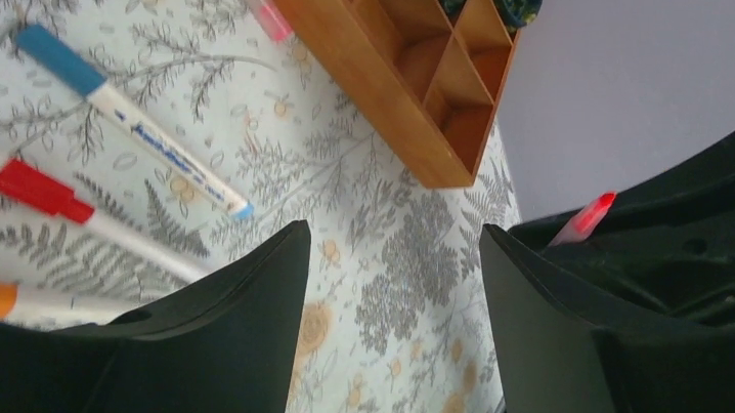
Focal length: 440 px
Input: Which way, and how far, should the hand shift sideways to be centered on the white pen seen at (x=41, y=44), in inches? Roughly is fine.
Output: Left 6 in.
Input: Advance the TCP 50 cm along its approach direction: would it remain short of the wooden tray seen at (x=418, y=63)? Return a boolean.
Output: False
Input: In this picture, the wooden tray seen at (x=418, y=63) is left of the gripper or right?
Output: Right.
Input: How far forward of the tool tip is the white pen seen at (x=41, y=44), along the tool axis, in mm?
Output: 68 mm.
